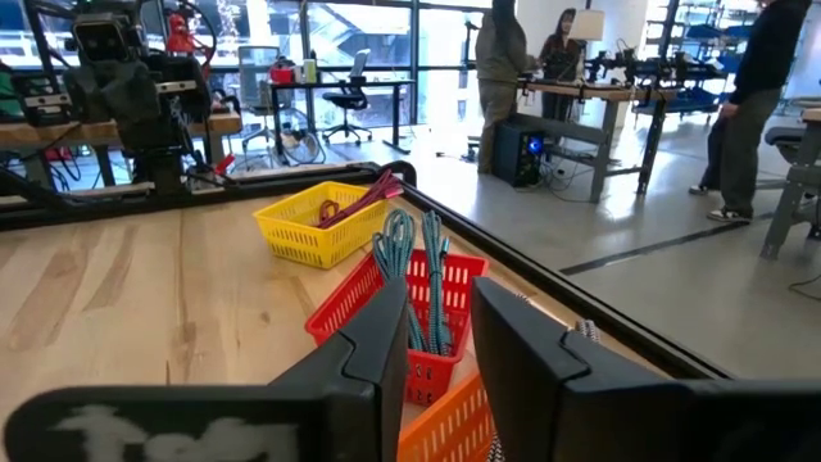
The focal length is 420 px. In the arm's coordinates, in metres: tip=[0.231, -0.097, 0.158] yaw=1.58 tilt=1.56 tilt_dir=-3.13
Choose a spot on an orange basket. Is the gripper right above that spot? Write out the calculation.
Orange basket: pixel (452, 431)
Where the gripper would land: below the picture
Gap right in the picture ≈ 0.011 m
Gap up in the picture ≈ 0.077 m
Picture right, in the arm's axes = (cos(yaw), sin(yaw)) = (cos(1.58), sin(1.58)) = (-0.009, 1.000)
Picture up, in the arm's axes = (-sin(yaw), cos(yaw)) = (-1.000, -0.009)
Move = gap right × picture right + gap up × picture up = 0.011 × (-0.009, 1.000) + 0.077 × (-1.000, -0.009) = (-0.077, 0.010) m
Target = tip + move = (0.231, -0.097) + (-0.077, 0.010) = (0.154, -0.087) m
Distance to move = √((-0.077)² + 0.010²) = 0.078 m
Lined up (within 0.02 m)? 0.078 ≥ 0.02, so no
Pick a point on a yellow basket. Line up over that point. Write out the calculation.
Yellow basket: pixel (305, 244)
Where the gripper would land: below the picture
Gap right in the picture ≈ -0.129 m
Gap up in the picture ≈ 0.339 m
Picture right, in the arm's axes = (cos(yaw), sin(yaw)) = (cos(1.58), sin(1.58)) = (-0.009, 1.000)
Picture up, in the arm's axes = (-sin(yaw), cos(yaw)) = (-1.000, -0.009)
Move = gap right × picture right + gap up × picture up = -0.129 × (-0.009, 1.000) + 0.339 × (-1.000, -0.009) = (-0.338, -0.132) m
Target = tip + move = (0.231, -0.097) + (-0.338, -0.132) = (-0.107, -0.229) m
Distance to move = √((-0.338)² + (-0.132)²) = 0.363 m
Lined up before the move (within 0.02 m)? 0.363 ≥ 0.02, so no
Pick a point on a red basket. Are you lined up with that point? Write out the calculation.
Red basket: pixel (426, 384)
Where the gripper would land: below the picture
Gap right in the picture ≈ -0.001 m
Gap up in the picture ≈ 0.129 m
Picture right, in the arm's axes = (cos(yaw), sin(yaw)) = (cos(1.58), sin(1.58)) = (-0.009, 1.000)
Picture up, in the arm's axes = (-sin(yaw), cos(yaw)) = (-1.000, -0.009)
Move = gap right × picture right + gap up × picture up = -0.001 × (-0.009, 1.000) + 0.129 × (-1.000, -0.009) = (-0.129, -0.002) m
Target = tip + move = (0.231, -0.097) + (-0.129, -0.002) = (0.102, -0.099) m
Distance to move = √((-0.129)² + (-0.002)²) = 0.129 m
Lined up (within 0.02 m)? 0.129 ≥ 0.02, so no
